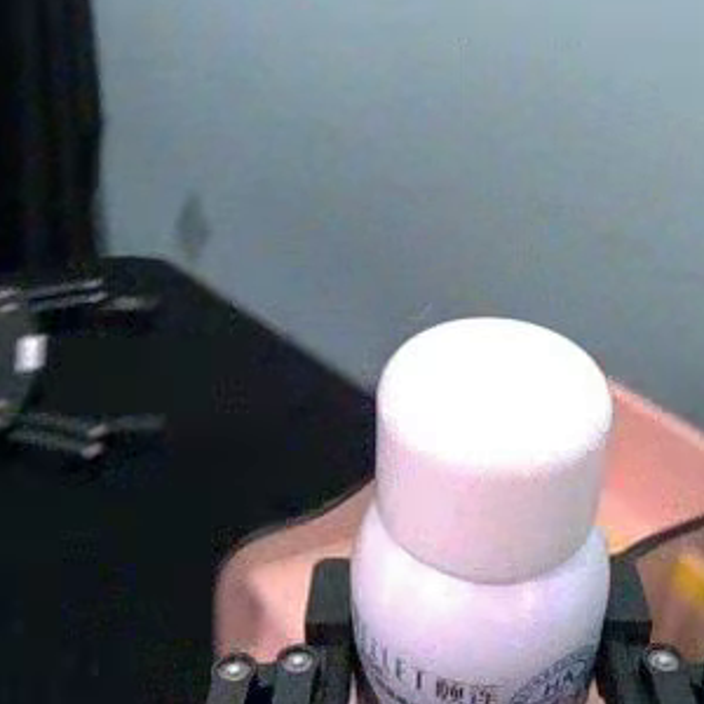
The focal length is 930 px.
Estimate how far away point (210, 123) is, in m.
0.826
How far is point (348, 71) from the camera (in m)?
0.657
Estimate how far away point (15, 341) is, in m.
0.416
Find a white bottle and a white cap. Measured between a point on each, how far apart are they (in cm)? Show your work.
White bottle: at (479, 559), depth ≈ 12.5 cm
White cap: at (496, 411), depth ≈ 12.2 cm
Offset across the image ≈ 2.1 cm
Depth offset = 12.5 - 12.2 = 0.3 cm
Total distance = √(offset across the image² + depth offset²) = √(2.1² + 0.3²) = 2.1 cm
